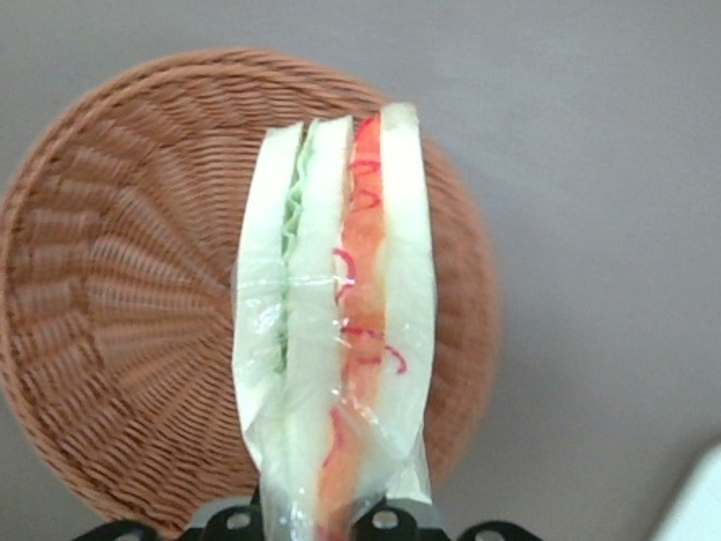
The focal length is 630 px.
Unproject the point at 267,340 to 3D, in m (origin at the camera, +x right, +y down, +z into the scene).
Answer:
(-0.021, 0.016, 0.143)

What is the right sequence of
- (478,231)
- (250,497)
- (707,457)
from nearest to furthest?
(250,497), (478,231), (707,457)

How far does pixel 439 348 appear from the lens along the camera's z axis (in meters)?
0.369

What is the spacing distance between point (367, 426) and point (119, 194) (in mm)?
313

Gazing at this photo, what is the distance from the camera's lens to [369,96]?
32.7cm

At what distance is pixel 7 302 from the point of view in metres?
0.369

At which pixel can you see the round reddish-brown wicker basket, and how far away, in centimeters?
(114, 309), 40.5 centimeters

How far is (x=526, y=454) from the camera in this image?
15.92 inches

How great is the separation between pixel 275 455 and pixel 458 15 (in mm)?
316

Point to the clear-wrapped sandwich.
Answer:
[338, 341]

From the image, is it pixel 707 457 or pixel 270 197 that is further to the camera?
pixel 707 457

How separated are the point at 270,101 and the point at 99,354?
0.197 m

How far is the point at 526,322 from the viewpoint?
0.393m

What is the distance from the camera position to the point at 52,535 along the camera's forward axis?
44.6cm

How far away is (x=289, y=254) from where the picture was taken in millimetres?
152

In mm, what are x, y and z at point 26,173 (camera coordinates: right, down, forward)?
(-186, -54, 354)

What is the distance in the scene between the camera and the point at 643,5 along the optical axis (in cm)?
36.1

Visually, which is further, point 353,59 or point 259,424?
point 353,59

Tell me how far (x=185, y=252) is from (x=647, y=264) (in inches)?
11.20
